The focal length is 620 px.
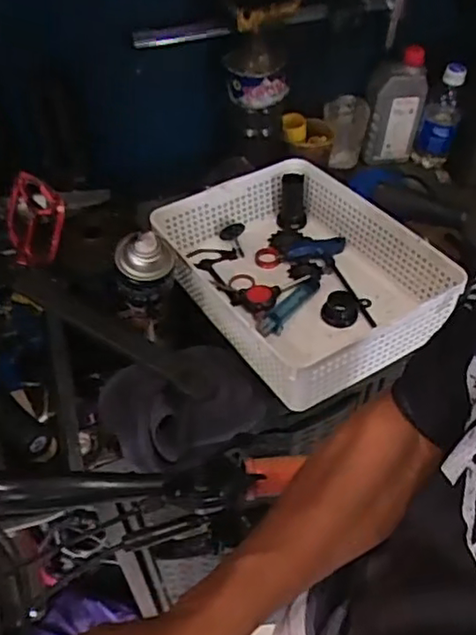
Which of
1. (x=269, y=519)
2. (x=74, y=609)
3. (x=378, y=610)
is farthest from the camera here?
(x=74, y=609)

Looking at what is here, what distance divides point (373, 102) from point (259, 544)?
2.347 ft

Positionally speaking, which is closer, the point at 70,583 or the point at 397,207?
the point at 397,207

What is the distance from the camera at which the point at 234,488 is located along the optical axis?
0.499 m

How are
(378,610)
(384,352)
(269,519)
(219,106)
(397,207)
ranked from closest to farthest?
(378,610), (269,519), (384,352), (219,106), (397,207)

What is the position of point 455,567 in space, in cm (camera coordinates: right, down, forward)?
(10.3, 11.8, 29.6)

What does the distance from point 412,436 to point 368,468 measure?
4.0cm

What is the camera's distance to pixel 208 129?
84.4cm

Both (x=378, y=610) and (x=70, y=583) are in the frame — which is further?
(x=70, y=583)

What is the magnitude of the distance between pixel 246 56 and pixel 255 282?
0.281 metres

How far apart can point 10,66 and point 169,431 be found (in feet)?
1.577

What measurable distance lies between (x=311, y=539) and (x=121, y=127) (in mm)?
612

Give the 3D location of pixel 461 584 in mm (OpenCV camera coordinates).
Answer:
(103, 123, 288)

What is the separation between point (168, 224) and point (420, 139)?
445mm

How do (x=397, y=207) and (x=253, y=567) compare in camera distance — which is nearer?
(x=253, y=567)

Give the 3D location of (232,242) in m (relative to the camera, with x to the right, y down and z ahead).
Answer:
(-0.008, -0.104, 0.857)

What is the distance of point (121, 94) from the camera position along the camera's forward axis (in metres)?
0.803

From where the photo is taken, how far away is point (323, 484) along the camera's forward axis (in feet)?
1.415

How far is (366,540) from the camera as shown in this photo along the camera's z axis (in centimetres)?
43.5

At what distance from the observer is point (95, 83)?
0.792m

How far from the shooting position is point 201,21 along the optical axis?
77.2cm

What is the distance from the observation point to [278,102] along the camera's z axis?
0.821m

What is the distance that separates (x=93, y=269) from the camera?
2.341ft
